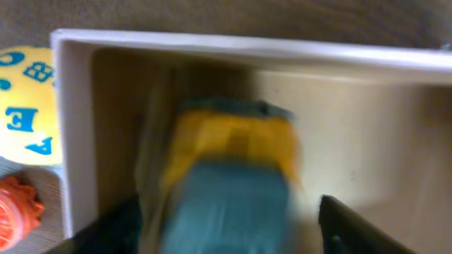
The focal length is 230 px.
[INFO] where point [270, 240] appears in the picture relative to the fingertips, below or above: Below.
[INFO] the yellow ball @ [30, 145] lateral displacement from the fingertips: Left by 9.5 centimeters.
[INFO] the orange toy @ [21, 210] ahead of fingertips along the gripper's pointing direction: 5.5 centimeters.
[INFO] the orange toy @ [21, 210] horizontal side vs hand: Left.
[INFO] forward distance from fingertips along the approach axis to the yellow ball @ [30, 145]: 2.5 centimeters.
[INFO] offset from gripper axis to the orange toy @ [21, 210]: Left by 15.1 centimeters / down by 5.6 centimeters.
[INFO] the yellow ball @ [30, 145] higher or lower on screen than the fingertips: Higher.
